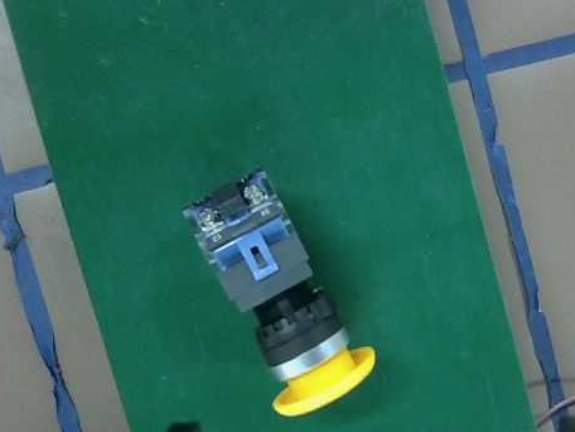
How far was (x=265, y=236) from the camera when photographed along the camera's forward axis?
191 millimetres

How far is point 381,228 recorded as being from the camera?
0.22m

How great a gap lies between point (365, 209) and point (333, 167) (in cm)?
1.9

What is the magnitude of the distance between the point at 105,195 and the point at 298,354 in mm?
89

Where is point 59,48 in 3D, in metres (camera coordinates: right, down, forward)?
(-0.080, -0.059, 0.212)

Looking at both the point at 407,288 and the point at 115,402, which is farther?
the point at 115,402

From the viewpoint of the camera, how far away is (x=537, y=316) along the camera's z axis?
0.29 meters

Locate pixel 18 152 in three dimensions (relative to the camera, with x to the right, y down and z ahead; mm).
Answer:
(-125, -30, 282)

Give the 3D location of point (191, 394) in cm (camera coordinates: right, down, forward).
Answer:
(-3.5, 6.5, 21.6)

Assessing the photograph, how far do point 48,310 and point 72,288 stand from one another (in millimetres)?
15

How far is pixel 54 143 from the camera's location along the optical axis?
0.21 meters

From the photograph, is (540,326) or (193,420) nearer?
(193,420)

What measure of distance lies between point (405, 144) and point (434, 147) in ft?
0.04

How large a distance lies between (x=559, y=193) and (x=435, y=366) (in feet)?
0.42

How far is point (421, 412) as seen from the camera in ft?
0.72

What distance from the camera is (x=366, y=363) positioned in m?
0.20

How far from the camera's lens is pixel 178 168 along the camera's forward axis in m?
0.21

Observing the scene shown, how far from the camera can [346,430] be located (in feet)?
0.71

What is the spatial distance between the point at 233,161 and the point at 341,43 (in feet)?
0.19

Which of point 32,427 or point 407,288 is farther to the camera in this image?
point 32,427

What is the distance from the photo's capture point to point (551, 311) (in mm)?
289
